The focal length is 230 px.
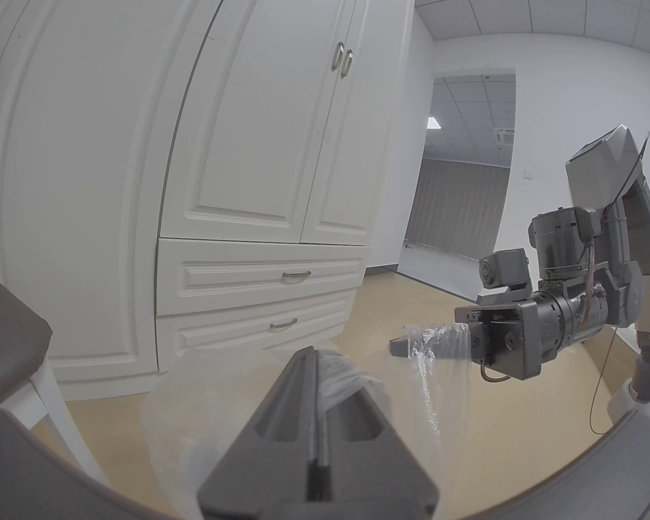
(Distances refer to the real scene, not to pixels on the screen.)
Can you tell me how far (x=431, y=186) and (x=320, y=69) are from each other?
6.47m

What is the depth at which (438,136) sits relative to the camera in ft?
15.85

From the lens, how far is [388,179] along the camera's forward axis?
78.12 inches

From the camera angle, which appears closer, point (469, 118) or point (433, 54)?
point (433, 54)

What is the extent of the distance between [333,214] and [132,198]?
0.58m

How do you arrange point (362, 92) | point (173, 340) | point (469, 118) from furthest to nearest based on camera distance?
point (469, 118) > point (362, 92) > point (173, 340)

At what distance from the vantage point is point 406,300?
1761 mm

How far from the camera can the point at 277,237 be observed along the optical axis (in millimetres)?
624

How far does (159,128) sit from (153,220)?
18.2cm

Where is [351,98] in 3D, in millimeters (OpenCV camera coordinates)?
(94, -528, 646)

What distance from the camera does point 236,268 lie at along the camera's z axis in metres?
0.56

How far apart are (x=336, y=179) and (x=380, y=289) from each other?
1364 mm

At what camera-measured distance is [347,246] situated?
0.87 metres

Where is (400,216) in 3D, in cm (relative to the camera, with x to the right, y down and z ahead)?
(80.7, -45.2, 237.1)

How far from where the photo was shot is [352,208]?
0.83m

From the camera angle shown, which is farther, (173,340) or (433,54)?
(433,54)

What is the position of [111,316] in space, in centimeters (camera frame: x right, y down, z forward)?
(-44.9, 13.3, 37.3)

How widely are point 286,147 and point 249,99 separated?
0.508ft

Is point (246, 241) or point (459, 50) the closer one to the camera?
point (246, 241)

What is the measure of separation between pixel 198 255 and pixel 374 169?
700mm

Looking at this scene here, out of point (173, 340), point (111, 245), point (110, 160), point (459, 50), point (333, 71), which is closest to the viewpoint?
point (110, 160)

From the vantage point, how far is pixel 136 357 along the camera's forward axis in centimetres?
43.6

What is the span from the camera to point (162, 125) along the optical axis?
33.0cm
